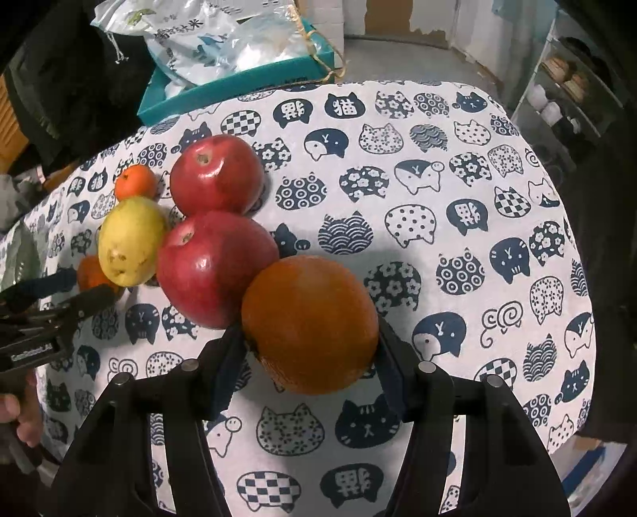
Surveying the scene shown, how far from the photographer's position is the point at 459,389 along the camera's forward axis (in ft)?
0.206

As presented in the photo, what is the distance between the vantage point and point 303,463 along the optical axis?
115 mm

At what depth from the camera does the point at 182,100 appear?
11.91 inches

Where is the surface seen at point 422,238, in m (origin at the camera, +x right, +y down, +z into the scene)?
(0.086, -0.014, 0.171)

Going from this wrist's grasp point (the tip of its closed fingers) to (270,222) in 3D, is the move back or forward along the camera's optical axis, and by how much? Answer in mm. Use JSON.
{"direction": "forward", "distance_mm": 63}

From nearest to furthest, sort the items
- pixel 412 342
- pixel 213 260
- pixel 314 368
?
1. pixel 314 368
2. pixel 213 260
3. pixel 412 342

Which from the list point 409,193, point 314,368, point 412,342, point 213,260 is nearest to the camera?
point 314,368

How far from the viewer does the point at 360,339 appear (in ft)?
0.277

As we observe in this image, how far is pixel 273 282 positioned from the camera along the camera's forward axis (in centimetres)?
9.1

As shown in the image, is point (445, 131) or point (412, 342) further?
point (445, 131)

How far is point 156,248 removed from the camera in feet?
0.507

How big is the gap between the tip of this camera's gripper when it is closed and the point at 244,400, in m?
0.075

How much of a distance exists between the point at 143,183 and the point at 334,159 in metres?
0.175

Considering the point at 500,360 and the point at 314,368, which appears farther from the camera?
the point at 500,360

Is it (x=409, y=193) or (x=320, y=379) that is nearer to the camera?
(x=320, y=379)

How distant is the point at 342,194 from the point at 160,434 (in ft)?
0.807

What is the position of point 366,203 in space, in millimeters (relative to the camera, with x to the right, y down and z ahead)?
(47, -43, 188)

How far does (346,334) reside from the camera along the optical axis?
0.082 metres

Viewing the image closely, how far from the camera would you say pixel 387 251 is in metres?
0.172

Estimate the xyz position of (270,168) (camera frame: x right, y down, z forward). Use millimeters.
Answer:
(-33, -78, 206)

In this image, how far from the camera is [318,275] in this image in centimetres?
8.9

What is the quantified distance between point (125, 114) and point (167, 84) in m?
0.190

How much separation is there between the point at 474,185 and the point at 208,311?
22.4 cm

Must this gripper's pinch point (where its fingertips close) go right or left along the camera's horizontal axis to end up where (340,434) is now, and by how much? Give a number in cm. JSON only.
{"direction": "right", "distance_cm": 2.0}

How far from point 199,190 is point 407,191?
0.159 m

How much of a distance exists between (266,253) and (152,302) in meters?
0.124

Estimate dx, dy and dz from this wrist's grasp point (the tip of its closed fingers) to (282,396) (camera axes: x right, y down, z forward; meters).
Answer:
(-0.017, 0.053, 0.010)
